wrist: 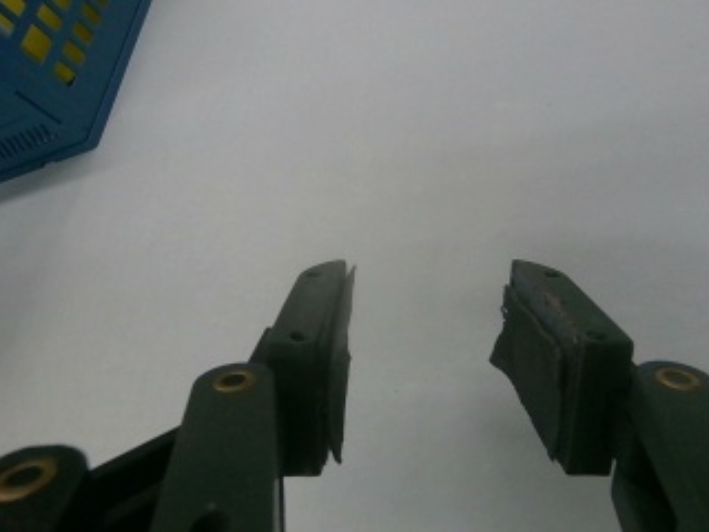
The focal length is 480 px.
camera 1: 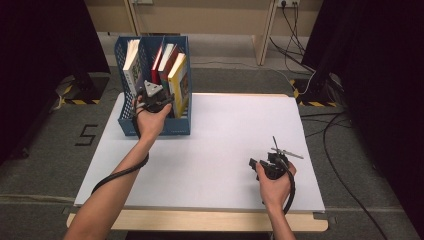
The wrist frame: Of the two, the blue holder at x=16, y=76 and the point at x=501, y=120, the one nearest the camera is the point at x=501, y=120.
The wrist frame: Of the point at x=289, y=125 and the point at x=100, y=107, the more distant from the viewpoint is the point at x=100, y=107.
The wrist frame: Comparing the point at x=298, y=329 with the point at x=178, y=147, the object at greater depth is the point at x=178, y=147.
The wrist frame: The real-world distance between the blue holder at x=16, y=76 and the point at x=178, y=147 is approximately 93 mm.
